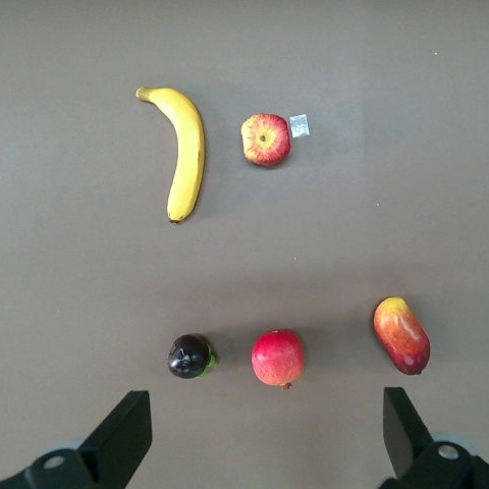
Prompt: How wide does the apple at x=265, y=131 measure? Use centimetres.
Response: 6.1 centimetres

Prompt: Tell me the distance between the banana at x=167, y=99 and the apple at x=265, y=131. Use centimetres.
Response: 14.4 centimetres

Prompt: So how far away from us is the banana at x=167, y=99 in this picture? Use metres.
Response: 0.530 metres

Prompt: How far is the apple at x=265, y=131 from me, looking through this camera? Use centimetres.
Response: 51.0 centimetres

